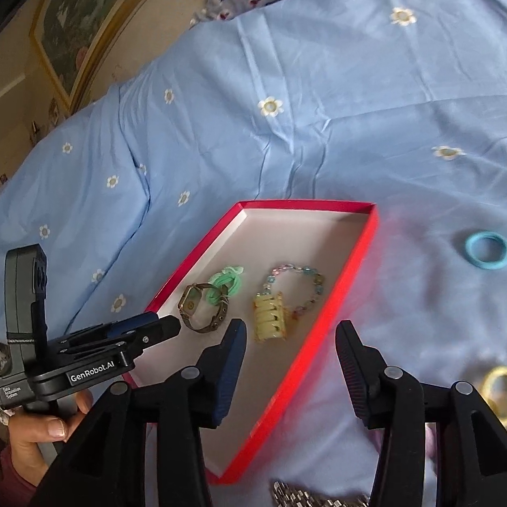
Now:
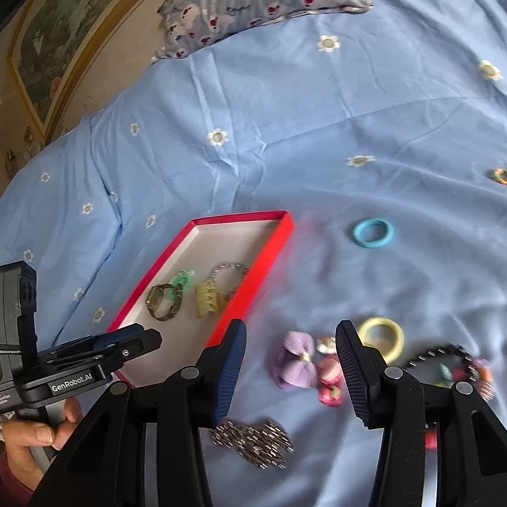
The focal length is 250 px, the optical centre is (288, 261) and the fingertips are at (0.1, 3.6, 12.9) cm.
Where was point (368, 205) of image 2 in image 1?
[478, 212]
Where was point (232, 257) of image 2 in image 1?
[296, 256]
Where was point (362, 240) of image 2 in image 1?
[476, 258]
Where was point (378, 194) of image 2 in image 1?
[482, 199]
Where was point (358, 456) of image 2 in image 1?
out of view
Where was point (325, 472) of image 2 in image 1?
out of view
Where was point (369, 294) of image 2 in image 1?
[489, 332]
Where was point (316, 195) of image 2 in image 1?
[406, 188]
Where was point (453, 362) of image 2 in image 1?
out of view
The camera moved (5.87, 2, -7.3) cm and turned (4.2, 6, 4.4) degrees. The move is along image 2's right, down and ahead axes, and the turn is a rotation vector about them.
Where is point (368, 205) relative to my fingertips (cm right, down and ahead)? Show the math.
Match in image 1: (478, 212)
Lens distortion: too large to triangulate
Estimated depth ≈ 27.1 cm
Right of the camera ≈ 9.2 cm
Down from the camera ≈ -6.3 cm
From the fingertips = (right, down, depth) - fingertips = (9.2, -6.3, 27.1) - (0.1, 3.6, 12.9) = (9.1, -9.9, 14.2) cm
Between the fingers? no
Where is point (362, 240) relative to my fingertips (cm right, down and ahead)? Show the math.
Match in image 1: (476, 258)
Lens distortion: too large to triangulate
Estimated depth ≈ 24.9 cm
Right of the camera ≈ 7.7 cm
Down from the camera ≈ -2.1 cm
From the fingertips = (right, down, depth) - fingertips = (7.7, -2.1, 24.9) - (0.1, 3.6, 12.9) = (7.6, -5.7, 12.0) cm
Between the fingers? no
